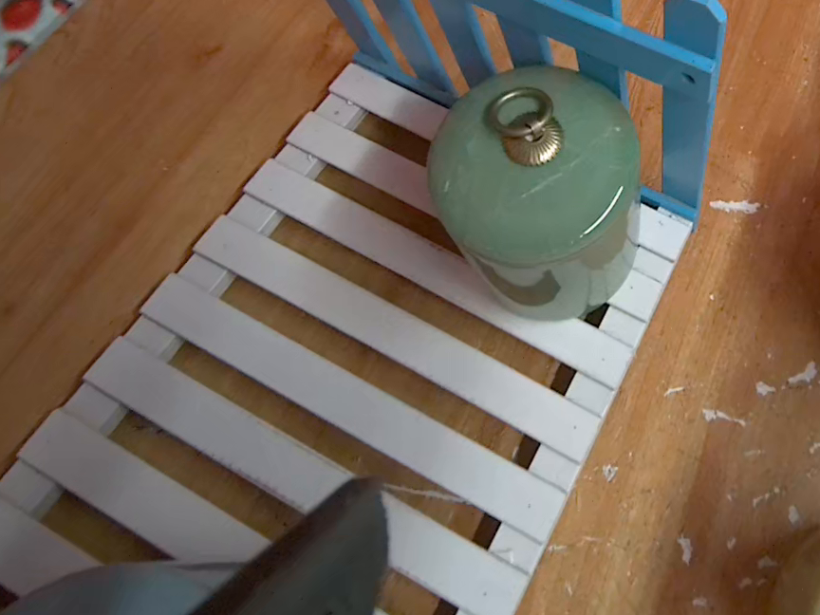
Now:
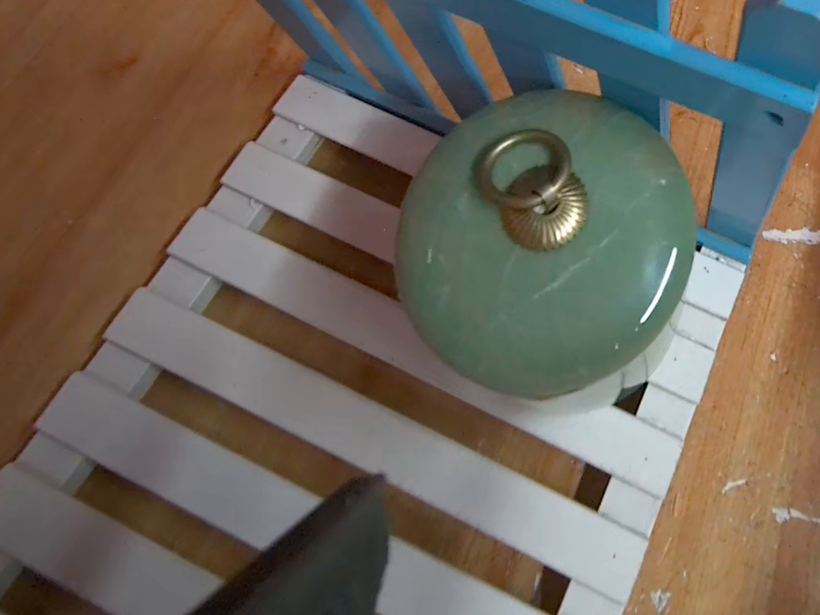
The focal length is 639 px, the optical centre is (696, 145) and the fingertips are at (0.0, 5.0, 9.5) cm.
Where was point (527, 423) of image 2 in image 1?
[514, 328]
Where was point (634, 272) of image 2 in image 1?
[594, 184]
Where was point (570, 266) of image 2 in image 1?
[548, 177]
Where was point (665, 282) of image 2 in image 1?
[618, 196]
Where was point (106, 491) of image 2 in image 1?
[192, 360]
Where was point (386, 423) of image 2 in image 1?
[407, 323]
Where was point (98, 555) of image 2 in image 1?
[184, 405]
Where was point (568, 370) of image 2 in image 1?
[544, 249]
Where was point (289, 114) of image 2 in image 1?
[341, 92]
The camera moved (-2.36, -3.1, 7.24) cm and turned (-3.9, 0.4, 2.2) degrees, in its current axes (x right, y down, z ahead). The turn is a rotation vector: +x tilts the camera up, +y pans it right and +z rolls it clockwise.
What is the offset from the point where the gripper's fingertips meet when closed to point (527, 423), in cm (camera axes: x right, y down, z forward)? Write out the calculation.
Match in image 1: (514, 328)
Lens distortion: small
Without the rotation = (514, 328) rotated by (3.9, -0.4, -2.2) degrees = (519, 289)
Parallax in y = 289 − 423 = -134 px
Pixels from centre = 289 − 145 = 144 px
Depth = (focal length × move down − pixels from centre × move ahead) ÷ parallax = (639 × (-3.1) − 144 × 7.24) ÷ (-134) = (-1980.9 − 1042.56) ÷ (-134) = -3023.46 ÷ (-134) = 22.6 cm
Right of the camera ≈ -6.0 cm
Down from the camera ≈ 9.2 cm
From the fingertips = (right, down, depth) − fingertips = (-6.0, 9.2, 22.6) − (0.0, 5.0, 9.5) = (-6.0, 4.2, 13.1) cm
Between the fingers? no
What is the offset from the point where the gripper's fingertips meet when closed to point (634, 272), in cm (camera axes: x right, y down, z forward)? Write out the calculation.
Match in image 1: (594, 184)
Lens distortion: small
Without the rotation = (594, 184) rotated by (3.9, -0.4, -2.2) degrees = (590, 144)
Parallax in y = 144 − 272 = -128 px
Pixels from centre = 144 − 145 = -1 px
Depth = (focal length × move down − pixels from centre × move ahead) ÷ parallax = (639 × (-3.1) − (-1) × 7.24) ÷ (-128) = (-1980.9 − (-7.24)) ÷ (-128) = -1973.66 ÷ (-128) = 15.4 cm
Right of the camera ≈ -1.5 cm
Down from the camera ≈ 2.9 cm
From the fingertips = (right, down, depth) − fingertips = (-1.5, 2.9, 15.4) − (0.0, 5.0, 9.5) = (-1.5, -2.1, 5.9) cm
Between the fingers? no
